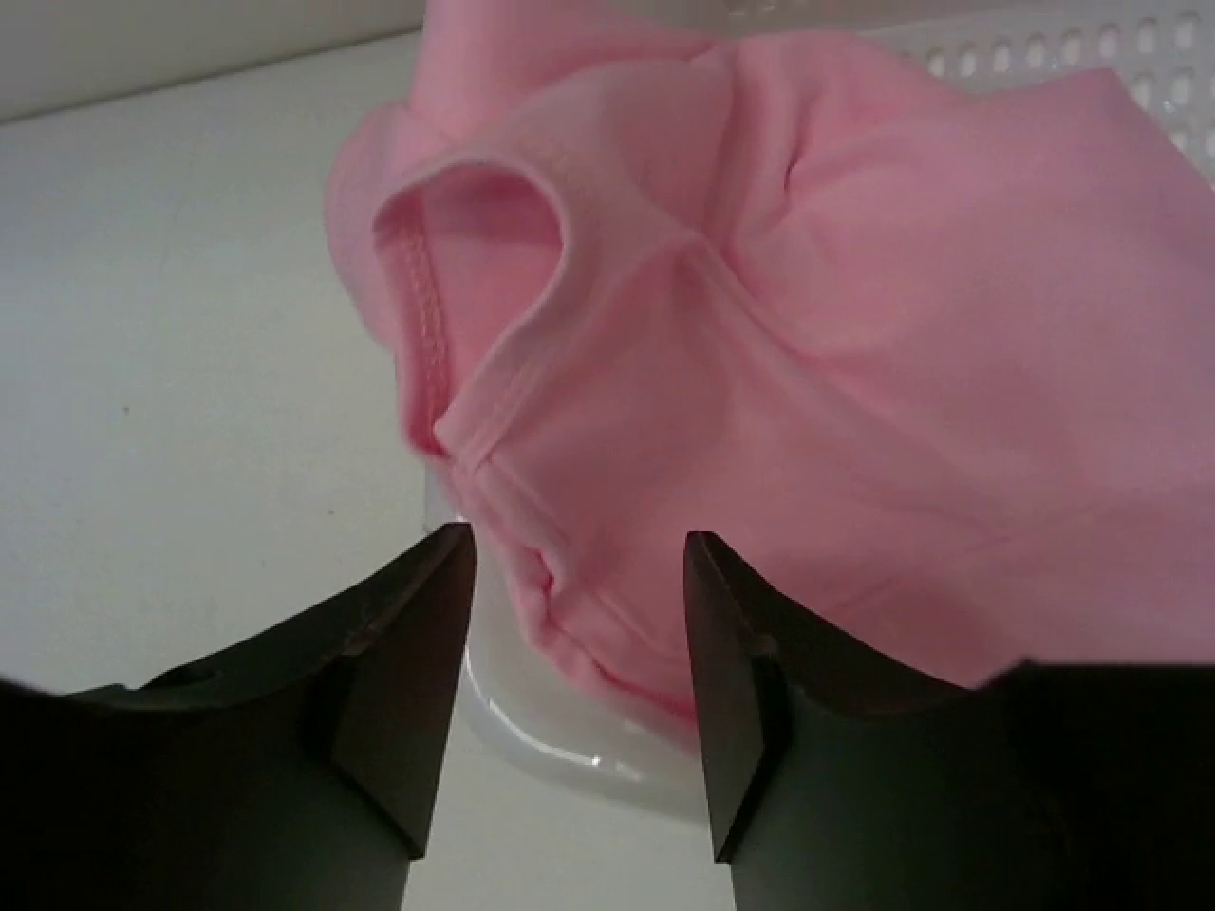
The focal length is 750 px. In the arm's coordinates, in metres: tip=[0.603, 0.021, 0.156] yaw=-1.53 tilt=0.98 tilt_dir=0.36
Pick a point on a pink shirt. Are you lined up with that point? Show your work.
Pink shirt: pixel (836, 342)
Where the gripper would land if lowered straight down: (675, 532)
Gap right in the picture ≈ 0.039 m
Gap up in the picture ≈ 0.053 m
Picture right, in the arm's axes = (cos(yaw), sin(yaw)) = (cos(-1.53), sin(-1.53)) = (0.041, -0.999)
Picture up, in the arm's axes = (-sin(yaw), cos(yaw)) = (0.999, 0.041)
Move = gap right * picture right + gap up * picture up = 0.039 * (0.041, -0.999) + 0.053 * (0.999, 0.041) = (0.055, -0.037) m
New position = tip + move = (0.603, 0.021) + (0.055, -0.037) = (0.658, -0.016) m
Length of the move = sqrt(0.055^2 + (-0.037)^2) = 0.066 m
Lined up (within 0.02 m)? 0.066 >= 0.02, so no
